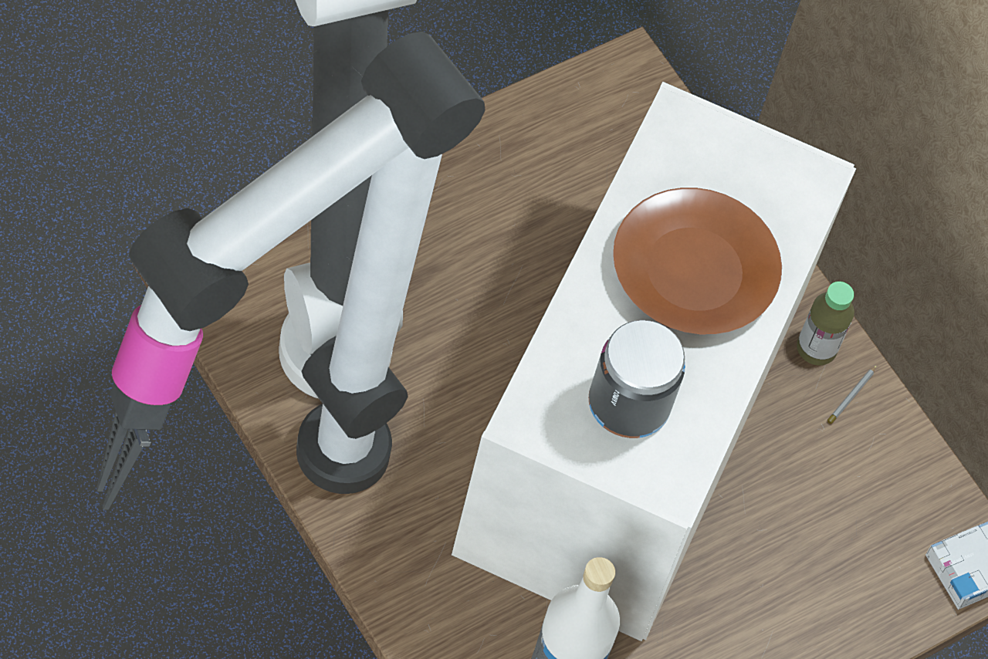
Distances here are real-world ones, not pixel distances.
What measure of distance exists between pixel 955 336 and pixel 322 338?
3.373 feet

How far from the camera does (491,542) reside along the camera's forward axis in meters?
3.296

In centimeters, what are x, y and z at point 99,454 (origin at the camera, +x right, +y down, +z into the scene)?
(-52.9, 16.8, 409.0)

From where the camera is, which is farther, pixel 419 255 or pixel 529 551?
pixel 419 255

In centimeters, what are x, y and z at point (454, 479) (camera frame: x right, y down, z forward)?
(-4.4, 16.8, 340.7)

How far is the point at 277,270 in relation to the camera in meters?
3.513

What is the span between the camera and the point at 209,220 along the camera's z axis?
2.877m

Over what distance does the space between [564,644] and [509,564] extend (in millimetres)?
222

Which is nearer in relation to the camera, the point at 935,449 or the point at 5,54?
the point at 935,449

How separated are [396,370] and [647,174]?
15.29 inches

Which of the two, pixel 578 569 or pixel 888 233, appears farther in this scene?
pixel 888 233

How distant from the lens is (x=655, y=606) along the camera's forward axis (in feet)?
10.684

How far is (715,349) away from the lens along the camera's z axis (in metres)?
3.203

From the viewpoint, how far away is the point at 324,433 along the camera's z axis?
131.06 inches

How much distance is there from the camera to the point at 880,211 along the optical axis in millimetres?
4015

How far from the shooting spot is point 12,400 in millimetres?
4114

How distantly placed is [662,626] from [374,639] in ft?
1.045

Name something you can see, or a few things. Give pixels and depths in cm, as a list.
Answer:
- jar (637, 379): 305.0 cm
